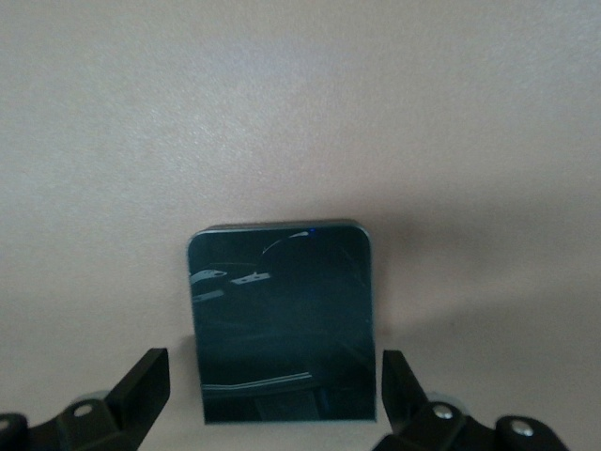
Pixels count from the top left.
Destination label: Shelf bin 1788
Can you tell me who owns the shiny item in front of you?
No, I can't tell who owns it from the photo.
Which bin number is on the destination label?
Bin 1788
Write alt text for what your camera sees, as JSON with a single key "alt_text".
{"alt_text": "A dark, shiny flat object with rounded top corners on a plain beige surface, between two black gripper fingers."}
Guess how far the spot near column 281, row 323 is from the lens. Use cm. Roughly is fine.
Roughly 15 cm.
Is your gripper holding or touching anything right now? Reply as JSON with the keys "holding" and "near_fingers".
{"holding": null, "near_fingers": "a dark, glossy flat object with rounded top corners, lying between the open fingers"}
